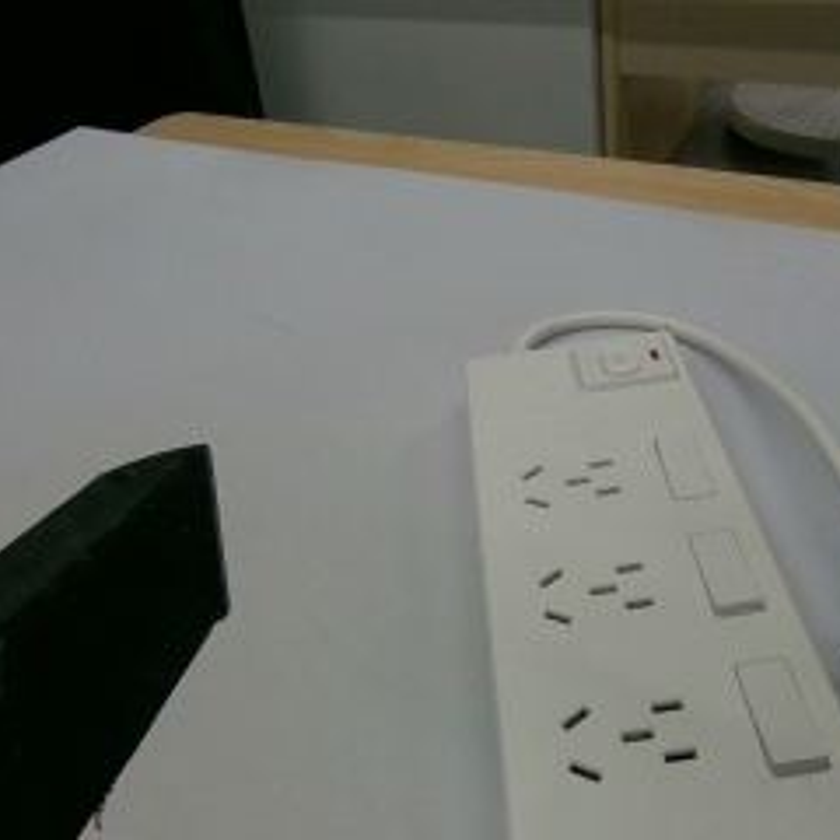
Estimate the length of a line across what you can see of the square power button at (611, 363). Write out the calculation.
Actual size ≈ 3.8 cm
Edge pixels: (574, 370), (671, 354)
Size in pixels = sqrt((671 - 574)^2 + (370 - 354)^2) = 98 px
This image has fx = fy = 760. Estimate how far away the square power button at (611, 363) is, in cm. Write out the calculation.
Distance = focal length * actual size / size in pixels = 760 * 3.8 / 98 = 29.5 cm
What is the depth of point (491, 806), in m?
0.200
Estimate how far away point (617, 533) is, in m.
0.233
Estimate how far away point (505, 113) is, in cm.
158.2
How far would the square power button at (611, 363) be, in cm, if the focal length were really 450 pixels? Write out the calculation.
Distance = focal length * actual size / size in pixels = 450 * 3.8 / 98 = 17.4 cm
